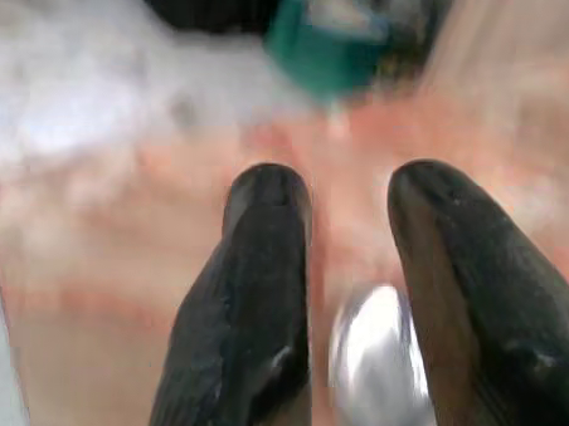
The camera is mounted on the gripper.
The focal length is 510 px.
Estimate depth: the blurred silver utensil near (379, 373).
A) 28.2 cm
B) 13.8 cm
C) 19.7 cm
D) 40.2 cm
Answer: C
Does the surface at (540, 207) lie beyond 62 cm of the camera?
A) No
B) Yes
Answer: A
How far away from the viewer does the surface at (433, 200) sit?
A) 4.2 cm
B) 8.0 cm
C) 15.4 cm
Answer: B
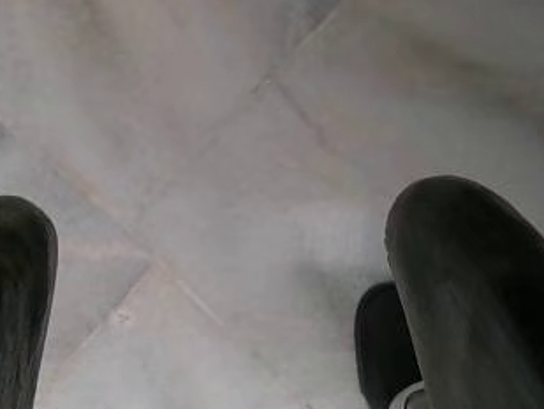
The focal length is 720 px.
Estimate depth: the pale marble floor near (134, 36).
A) 95.0 cm
B) 63.4 cm
Answer: B
Does the surface at (80, 124) lie beyond 100 cm of the camera?
A) Yes
B) No
Answer: B
How far away from the viewer does the surface at (372, 189) sit?
A) 64.4 cm
B) 31.2 cm
Answer: A
